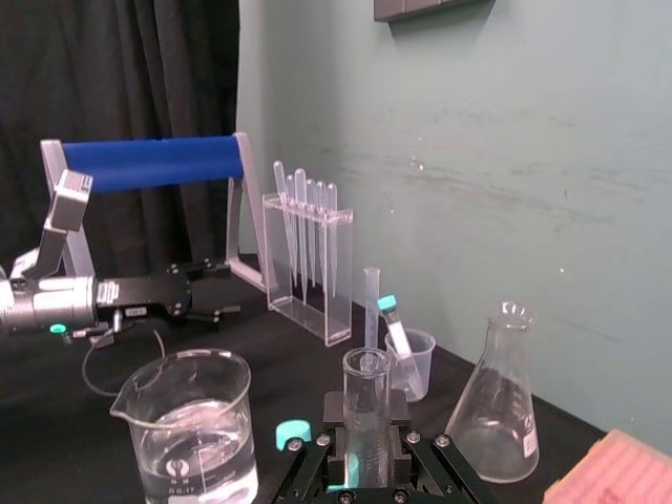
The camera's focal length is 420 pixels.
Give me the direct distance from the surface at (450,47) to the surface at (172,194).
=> around 769 mm
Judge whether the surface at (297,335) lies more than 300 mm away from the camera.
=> yes
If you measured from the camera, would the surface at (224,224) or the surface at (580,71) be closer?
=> the surface at (580,71)
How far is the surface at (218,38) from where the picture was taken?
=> around 1135 mm
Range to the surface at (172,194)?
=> around 1102 mm
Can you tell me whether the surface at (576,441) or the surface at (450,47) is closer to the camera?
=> the surface at (576,441)
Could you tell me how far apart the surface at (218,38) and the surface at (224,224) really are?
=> around 532 mm
